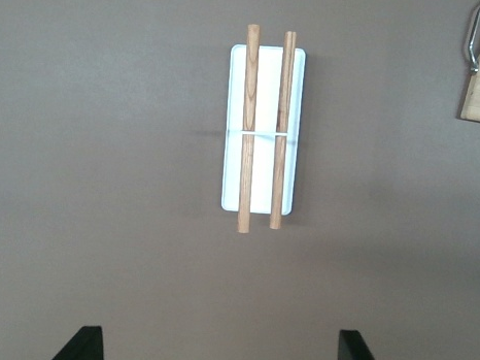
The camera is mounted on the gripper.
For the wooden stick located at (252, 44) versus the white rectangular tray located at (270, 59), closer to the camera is the wooden stick.
